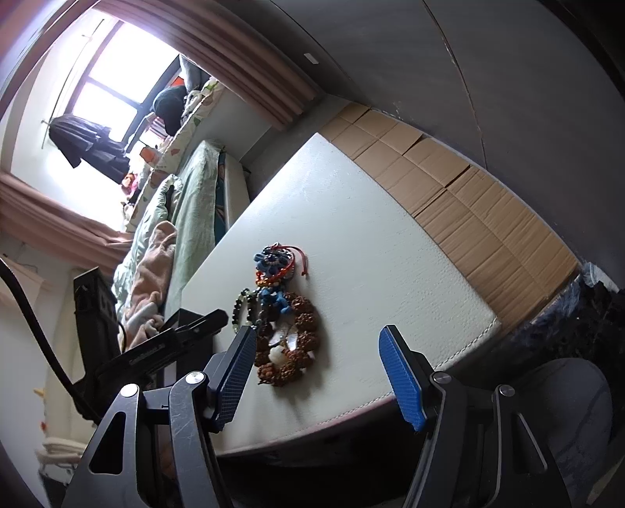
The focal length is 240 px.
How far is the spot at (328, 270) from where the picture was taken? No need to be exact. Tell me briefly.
The spot at (328, 270) lies at roughly 23 centimeters from the camera.

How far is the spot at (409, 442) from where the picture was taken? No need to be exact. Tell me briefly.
The spot at (409, 442) lies at roughly 41 centimeters from the camera.

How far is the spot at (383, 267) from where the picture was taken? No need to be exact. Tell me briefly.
The spot at (383, 267) lies at roughly 19 centimeters from the camera.

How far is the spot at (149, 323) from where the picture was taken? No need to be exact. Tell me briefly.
The spot at (149, 323) lies at roughly 47 centimeters from the camera.

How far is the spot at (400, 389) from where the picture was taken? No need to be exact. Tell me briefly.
The spot at (400, 389) lies at roughly 8 centimeters from the camera.

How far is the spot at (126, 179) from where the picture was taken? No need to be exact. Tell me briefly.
The spot at (126, 179) lies at roughly 192 centimeters from the camera.

